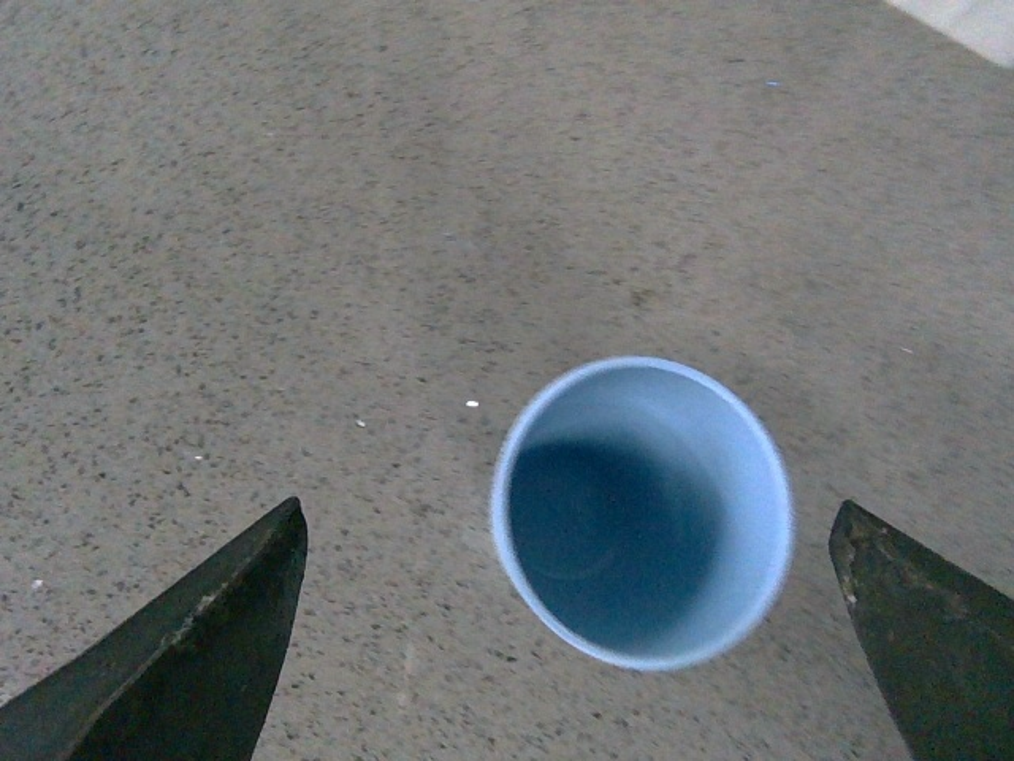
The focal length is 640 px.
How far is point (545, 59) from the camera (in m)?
0.321
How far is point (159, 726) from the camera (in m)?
0.064
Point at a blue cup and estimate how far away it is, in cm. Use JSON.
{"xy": [682, 508], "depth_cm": 21.3}
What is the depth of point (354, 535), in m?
0.245
